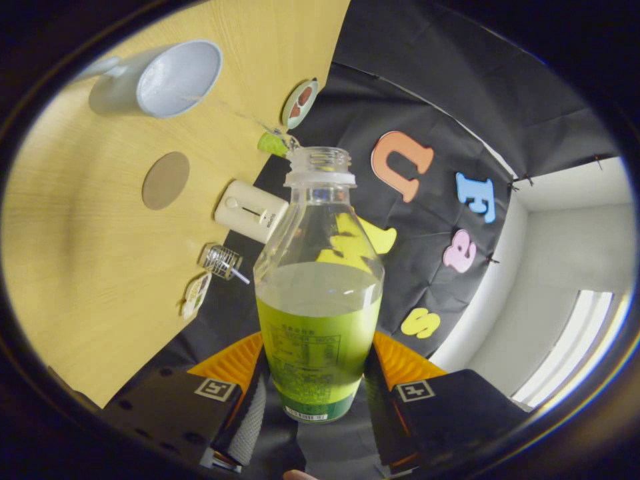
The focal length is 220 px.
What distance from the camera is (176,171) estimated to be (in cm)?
28.1

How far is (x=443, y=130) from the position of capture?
31.07 inches

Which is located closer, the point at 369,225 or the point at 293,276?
the point at 293,276

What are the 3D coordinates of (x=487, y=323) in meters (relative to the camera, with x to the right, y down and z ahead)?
(1.318, 0.740, 1.166)

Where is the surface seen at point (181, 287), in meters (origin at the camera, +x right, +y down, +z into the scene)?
(-0.399, 0.153, 0.511)

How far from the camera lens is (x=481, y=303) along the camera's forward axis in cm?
108.4

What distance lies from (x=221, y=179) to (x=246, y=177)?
16.1 cm

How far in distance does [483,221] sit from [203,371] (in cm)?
132.6

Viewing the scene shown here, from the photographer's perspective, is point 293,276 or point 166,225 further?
point 166,225

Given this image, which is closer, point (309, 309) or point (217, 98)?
point (309, 309)

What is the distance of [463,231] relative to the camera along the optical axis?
0.920 metres

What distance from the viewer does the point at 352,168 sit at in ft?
2.559

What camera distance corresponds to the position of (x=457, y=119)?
757mm

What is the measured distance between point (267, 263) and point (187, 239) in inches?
18.21

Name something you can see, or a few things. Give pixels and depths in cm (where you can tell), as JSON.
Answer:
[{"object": "uncapped bottle", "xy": [318, 293], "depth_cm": 8.8}, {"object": "round coaster", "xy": [165, 180], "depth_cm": 26.4}, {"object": "white cup", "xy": [158, 80]}, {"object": "wooden tabletop", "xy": [88, 267]}]

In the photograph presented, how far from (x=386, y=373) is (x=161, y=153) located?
36.5 cm

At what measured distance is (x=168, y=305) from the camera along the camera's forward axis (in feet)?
1.469

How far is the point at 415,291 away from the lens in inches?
36.00
